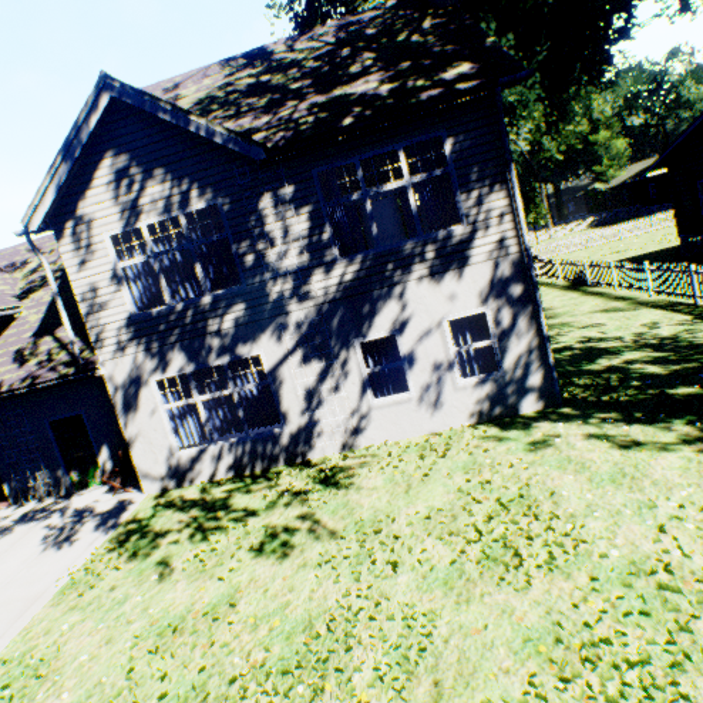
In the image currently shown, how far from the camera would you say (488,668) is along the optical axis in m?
4.85

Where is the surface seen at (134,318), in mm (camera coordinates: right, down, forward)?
(-5115, -803, 10444)

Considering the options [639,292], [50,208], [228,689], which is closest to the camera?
[228,689]

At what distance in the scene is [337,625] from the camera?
231 inches

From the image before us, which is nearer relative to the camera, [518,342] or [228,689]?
[228,689]

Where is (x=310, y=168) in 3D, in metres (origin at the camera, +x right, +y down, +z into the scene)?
(-0.89, -3.94, 9.54)

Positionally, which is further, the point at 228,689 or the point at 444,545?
the point at 444,545

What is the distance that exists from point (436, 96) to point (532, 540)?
8.06 m

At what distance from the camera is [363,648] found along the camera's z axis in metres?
5.44

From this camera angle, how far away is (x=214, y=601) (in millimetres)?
6873

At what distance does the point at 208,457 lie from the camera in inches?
438

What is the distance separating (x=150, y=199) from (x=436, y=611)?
31.2 feet

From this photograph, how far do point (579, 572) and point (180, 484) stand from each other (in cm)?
898

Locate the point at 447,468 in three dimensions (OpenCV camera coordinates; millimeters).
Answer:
(1813, 2220, 8932)

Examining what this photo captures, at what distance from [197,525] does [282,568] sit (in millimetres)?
2858

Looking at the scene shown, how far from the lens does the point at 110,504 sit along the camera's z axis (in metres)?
11.4

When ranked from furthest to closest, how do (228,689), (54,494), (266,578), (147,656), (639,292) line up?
(639,292) → (54,494) → (266,578) → (147,656) → (228,689)

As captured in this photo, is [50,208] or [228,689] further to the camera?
[50,208]

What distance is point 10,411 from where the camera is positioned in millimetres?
12519

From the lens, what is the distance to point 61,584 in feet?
27.4

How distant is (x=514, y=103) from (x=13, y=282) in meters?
35.4

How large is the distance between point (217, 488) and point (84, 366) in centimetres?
428

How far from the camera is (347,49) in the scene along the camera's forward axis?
38.4 feet
